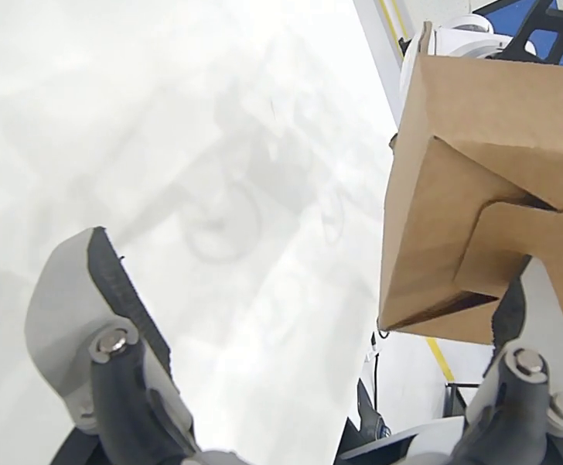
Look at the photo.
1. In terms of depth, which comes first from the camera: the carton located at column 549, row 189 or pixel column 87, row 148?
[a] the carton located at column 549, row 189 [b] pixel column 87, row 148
[a] the carton located at column 549, row 189
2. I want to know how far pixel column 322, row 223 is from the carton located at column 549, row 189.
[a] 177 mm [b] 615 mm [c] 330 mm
[c] 330 mm
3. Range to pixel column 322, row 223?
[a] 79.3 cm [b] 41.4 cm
[b] 41.4 cm
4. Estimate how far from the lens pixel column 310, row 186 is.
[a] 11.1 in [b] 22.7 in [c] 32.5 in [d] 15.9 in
[d] 15.9 in
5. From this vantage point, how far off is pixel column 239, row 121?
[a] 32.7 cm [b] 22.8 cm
[a] 32.7 cm
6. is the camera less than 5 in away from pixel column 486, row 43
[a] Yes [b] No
[b] No
